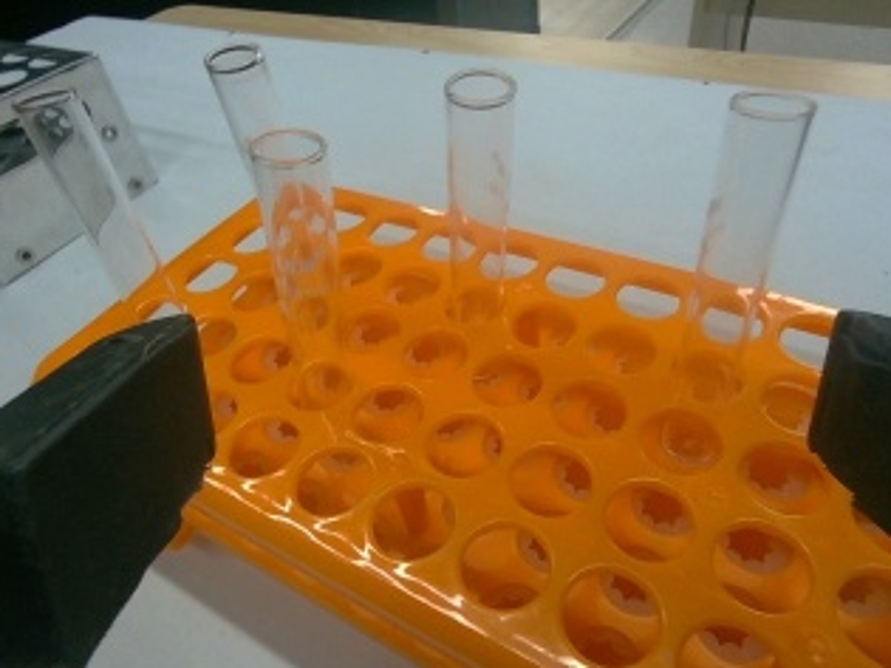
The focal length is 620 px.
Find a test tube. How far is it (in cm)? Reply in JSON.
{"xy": [767, 120], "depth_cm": 11.5}
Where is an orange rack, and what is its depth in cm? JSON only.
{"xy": [555, 522], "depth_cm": 12.8}
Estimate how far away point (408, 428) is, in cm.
15.3
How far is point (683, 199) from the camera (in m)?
0.288
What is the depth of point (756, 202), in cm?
12.7
